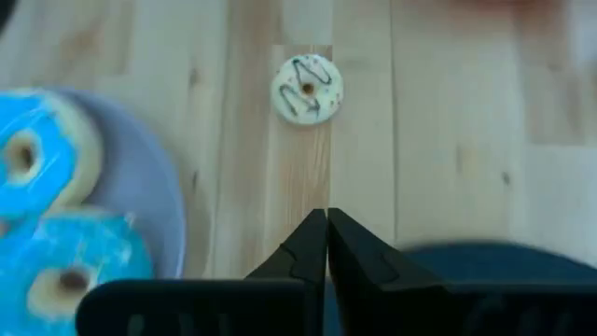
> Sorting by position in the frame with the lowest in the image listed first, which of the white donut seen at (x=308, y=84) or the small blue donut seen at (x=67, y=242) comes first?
the small blue donut
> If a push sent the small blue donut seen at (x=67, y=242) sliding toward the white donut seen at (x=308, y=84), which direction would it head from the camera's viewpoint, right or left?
right
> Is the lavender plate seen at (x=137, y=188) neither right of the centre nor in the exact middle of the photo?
yes
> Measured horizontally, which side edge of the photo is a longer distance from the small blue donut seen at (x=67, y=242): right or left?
right
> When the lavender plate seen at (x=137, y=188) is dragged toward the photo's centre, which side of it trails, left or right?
left
